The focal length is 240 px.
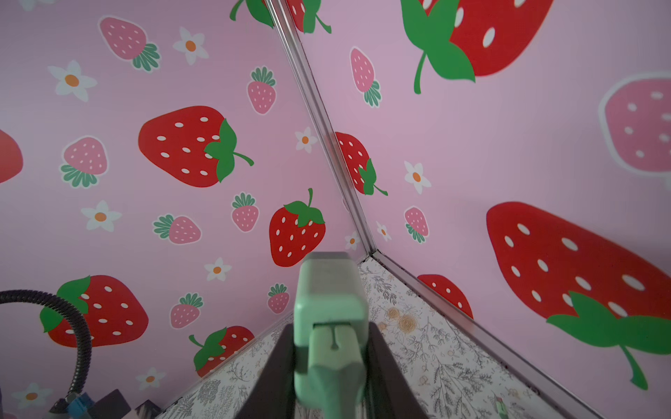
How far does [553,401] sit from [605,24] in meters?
0.43

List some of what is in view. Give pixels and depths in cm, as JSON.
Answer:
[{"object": "green plug", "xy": [329, 301], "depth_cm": 7.7}]

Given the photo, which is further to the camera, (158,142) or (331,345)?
(158,142)

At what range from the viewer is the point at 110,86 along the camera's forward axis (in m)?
0.45

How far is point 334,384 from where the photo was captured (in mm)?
62

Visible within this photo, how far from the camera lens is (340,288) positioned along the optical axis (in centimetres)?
8.2

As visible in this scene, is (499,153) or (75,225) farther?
(75,225)

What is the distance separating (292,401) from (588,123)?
284 mm

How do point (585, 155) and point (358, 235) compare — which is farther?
point (358, 235)

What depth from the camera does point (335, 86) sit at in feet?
1.68

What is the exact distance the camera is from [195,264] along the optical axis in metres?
0.59

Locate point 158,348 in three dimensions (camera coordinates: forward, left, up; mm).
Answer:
(599, 440, -347)

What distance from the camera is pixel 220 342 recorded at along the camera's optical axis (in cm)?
66.2

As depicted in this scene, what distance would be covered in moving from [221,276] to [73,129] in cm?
40.7

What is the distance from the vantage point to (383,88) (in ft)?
1.27

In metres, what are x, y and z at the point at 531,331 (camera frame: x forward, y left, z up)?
(0.359, -0.305, -0.183)

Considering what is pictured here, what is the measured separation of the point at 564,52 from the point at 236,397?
741 millimetres

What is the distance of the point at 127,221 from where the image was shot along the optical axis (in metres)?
0.51
